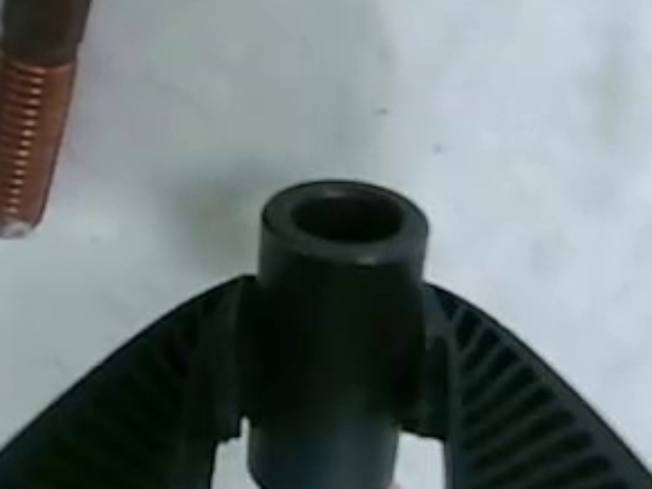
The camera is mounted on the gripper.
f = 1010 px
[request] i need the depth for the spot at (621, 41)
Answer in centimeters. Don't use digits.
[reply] Thirteen centimetres
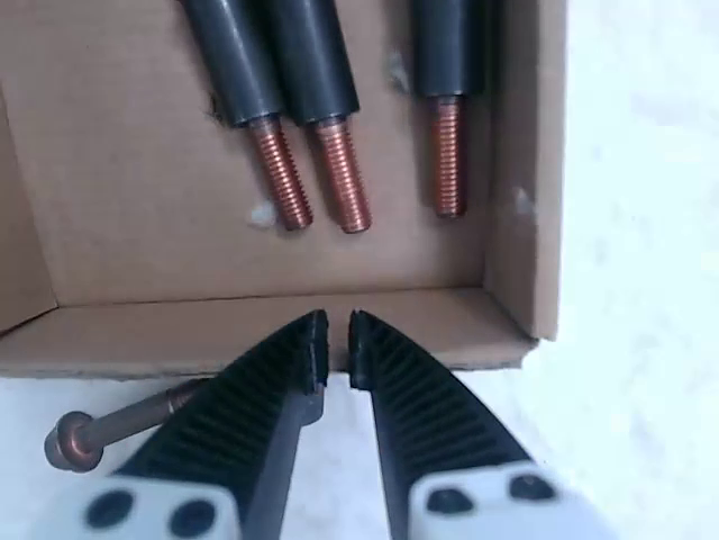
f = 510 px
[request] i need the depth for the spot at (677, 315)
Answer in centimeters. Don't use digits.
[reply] Fifteen centimetres
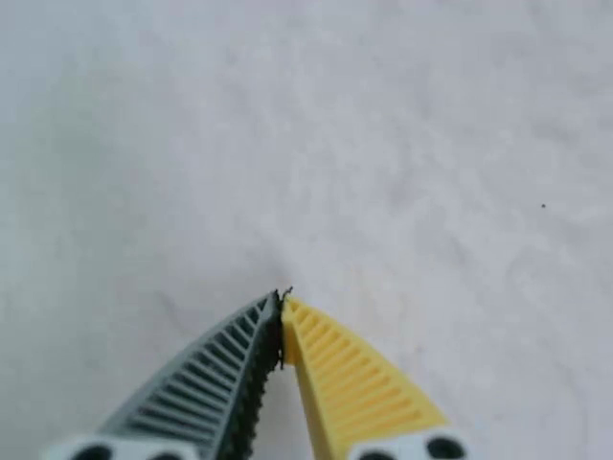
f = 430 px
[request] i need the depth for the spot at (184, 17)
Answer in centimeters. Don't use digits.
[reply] Twenty centimetres
